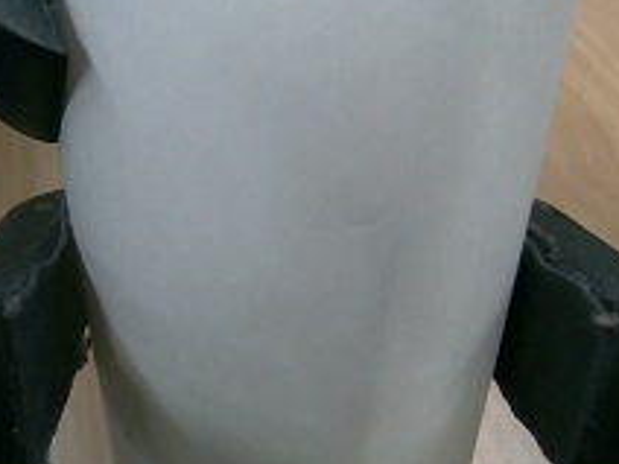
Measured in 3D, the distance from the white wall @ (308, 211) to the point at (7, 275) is 3.5 centimetres.
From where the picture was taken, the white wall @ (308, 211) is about 5.9 centimetres away.
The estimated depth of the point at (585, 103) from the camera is 27.7 centimetres.
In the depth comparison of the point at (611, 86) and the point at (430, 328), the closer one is the point at (430, 328).
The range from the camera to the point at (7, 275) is 6.7 centimetres.
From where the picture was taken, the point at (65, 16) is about 5.8 centimetres away.
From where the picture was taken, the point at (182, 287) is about 6.5 centimetres away.
